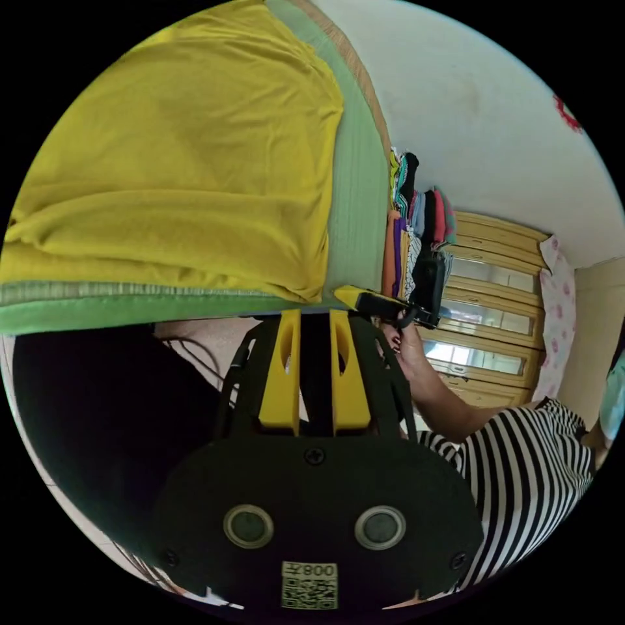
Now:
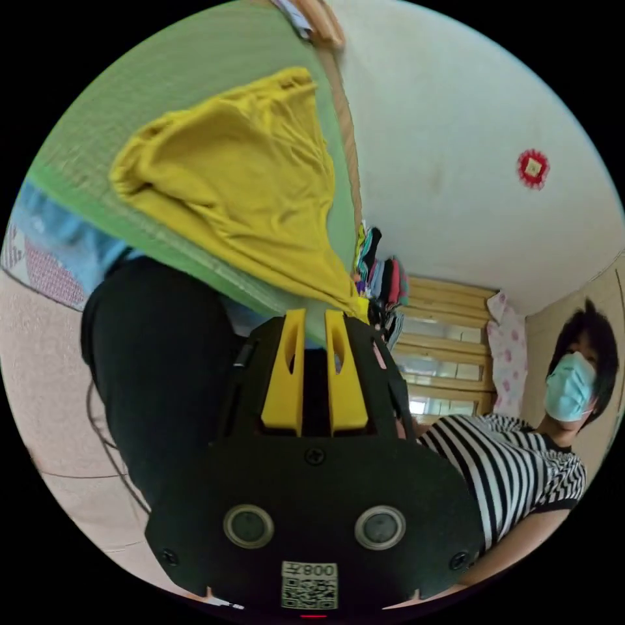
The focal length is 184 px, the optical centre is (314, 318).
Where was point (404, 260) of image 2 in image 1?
[447, 191]
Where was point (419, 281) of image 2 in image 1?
[466, 216]
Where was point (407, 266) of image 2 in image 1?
[452, 198]
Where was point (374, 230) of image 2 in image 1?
[409, 156]
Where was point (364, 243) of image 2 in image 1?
[398, 173]
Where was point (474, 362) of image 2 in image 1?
[525, 313]
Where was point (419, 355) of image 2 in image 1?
[467, 301]
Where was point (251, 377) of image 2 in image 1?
on the gripper
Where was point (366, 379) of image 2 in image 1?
on the gripper
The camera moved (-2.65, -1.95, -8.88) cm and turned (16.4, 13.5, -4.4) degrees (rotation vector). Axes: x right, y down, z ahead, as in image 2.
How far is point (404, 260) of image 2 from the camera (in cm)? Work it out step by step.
Same point in image 1: (447, 191)
Lens distortion: too large to triangulate
Depth ~ 154.2 cm
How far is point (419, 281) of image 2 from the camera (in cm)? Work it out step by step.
Same point in image 1: (466, 216)
Lens distortion: too large to triangulate
Depth ~ 168.5 cm
